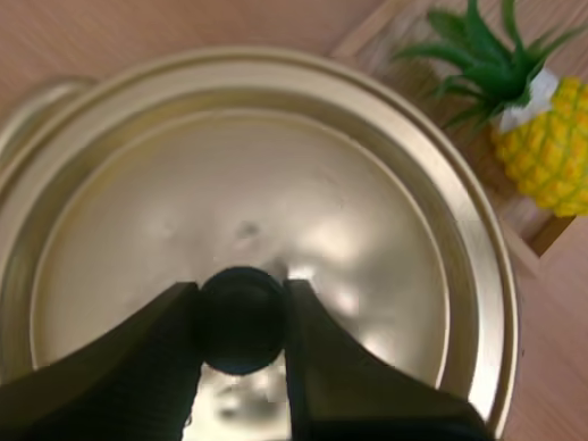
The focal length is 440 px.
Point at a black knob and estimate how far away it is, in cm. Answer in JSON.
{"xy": [242, 318], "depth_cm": 12.1}
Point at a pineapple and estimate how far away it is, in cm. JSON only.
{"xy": [570, 146], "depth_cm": 19.2}
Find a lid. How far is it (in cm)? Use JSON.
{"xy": [241, 236], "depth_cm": 15.6}
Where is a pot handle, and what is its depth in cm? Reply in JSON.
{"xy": [19, 129], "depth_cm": 13.5}
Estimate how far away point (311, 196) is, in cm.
15.7
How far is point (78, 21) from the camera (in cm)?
22.2
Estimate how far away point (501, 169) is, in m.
0.248
